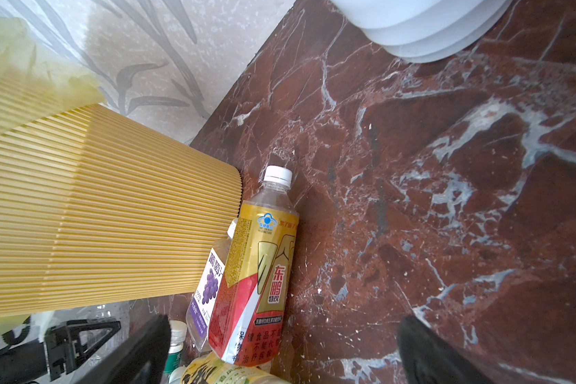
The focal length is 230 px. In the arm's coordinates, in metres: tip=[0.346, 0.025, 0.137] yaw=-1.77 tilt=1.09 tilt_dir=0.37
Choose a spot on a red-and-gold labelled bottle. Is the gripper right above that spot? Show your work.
Red-and-gold labelled bottle: at (259, 270)
Spot straight below the gripper: (399, 307)
Offset right in the image ~ -0.103 m
Offset up in the image ~ 0.029 m
Image right, in the arm's axes = (cos(yaw), sin(yaw)) = (cos(-1.77), sin(-1.77)) = (-0.198, -0.980)
Image up, in the arm's axes = (-sin(yaw), cos(yaw)) = (0.980, -0.198)
Move = offset right * image right + offset up * image up = -0.103 * (-0.198, -0.980) + 0.029 * (0.980, -0.198) = (0.049, 0.095) m
Target = tip + move = (0.346, 0.025) + (0.049, 0.095) = (0.395, 0.120) m
Length of the move = sqrt(0.049**2 + 0.095**2) = 0.107 m
Lined up (within 0.02 m)? 0.107 >= 0.02, so no
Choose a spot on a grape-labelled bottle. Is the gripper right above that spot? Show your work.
Grape-labelled bottle: at (209, 285)
Spot straight below the gripper: (399, 307)
Offset right in the image ~ -0.221 m
Offset up in the image ~ 0.020 m
Image right, in the arm's axes = (cos(yaw), sin(yaw)) = (cos(-1.77), sin(-1.77)) = (-0.198, -0.980)
Image up, in the arm's axes = (-sin(yaw), cos(yaw)) = (0.980, -0.198)
Move = offset right * image right + offset up * image up = -0.221 * (-0.198, -0.980) + 0.020 * (0.980, -0.198) = (0.063, 0.213) m
Target = tip + move = (0.346, 0.025) + (0.063, 0.213) = (0.409, 0.238) m
Length of the move = sqrt(0.063**2 + 0.213**2) = 0.222 m
Lined up (within 0.02 m)? 0.222 >= 0.02, so no
